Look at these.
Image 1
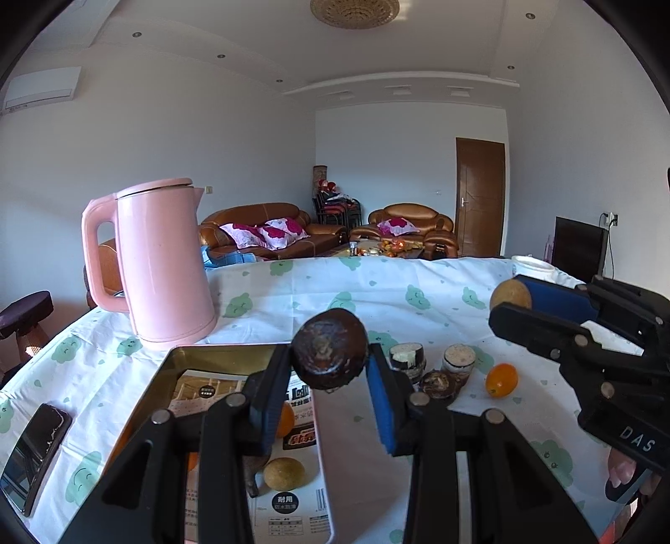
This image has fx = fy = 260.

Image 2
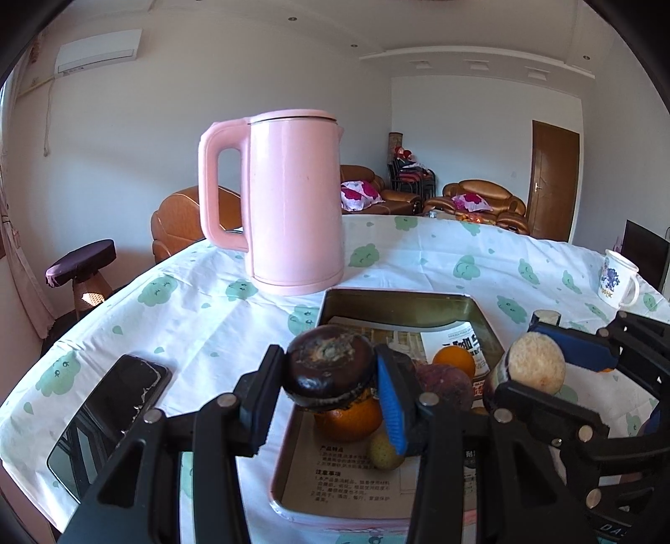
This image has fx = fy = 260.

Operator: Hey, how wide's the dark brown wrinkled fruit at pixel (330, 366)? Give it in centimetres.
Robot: 3.9
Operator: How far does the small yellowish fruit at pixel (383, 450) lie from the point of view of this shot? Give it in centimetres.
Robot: 12.1
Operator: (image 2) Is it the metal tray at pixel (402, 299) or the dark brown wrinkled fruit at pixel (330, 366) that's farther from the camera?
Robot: metal tray
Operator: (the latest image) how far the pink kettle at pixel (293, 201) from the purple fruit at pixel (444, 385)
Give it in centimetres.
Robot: 24.6
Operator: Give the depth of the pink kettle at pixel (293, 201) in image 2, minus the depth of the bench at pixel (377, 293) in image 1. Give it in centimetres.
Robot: -17.1
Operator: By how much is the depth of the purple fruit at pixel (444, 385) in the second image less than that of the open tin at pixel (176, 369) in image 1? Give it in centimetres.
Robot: 10.5
